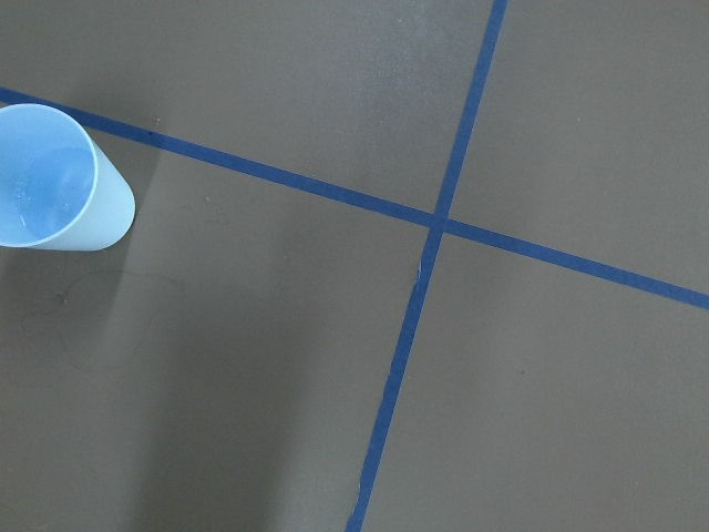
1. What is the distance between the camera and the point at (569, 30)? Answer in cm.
38.7 cm
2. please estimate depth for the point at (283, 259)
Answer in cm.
35.5 cm
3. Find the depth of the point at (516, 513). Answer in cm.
34.7 cm
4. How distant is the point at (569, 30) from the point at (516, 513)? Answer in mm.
353 mm
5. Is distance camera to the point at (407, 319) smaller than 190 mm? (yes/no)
no
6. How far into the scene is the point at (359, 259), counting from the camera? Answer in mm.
358 mm
